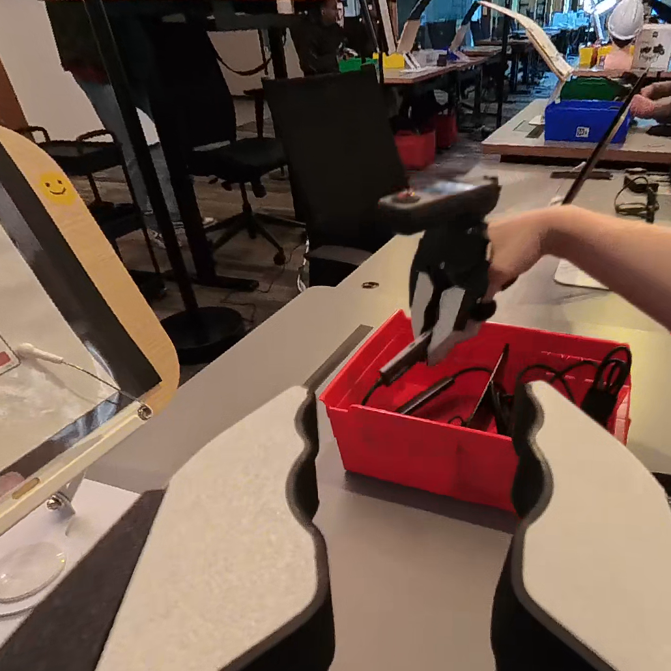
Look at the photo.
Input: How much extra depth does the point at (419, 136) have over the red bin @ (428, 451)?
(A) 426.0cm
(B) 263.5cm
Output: (A)
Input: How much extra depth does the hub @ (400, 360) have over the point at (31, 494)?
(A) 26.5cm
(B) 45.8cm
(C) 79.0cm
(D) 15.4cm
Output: (D)
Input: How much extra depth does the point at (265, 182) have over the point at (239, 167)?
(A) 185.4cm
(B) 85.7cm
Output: (A)
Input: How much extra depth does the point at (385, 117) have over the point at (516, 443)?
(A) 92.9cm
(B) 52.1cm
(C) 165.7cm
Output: (C)
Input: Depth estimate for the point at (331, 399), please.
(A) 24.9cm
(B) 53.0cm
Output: (B)
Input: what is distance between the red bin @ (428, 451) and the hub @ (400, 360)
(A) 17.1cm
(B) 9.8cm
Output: (B)
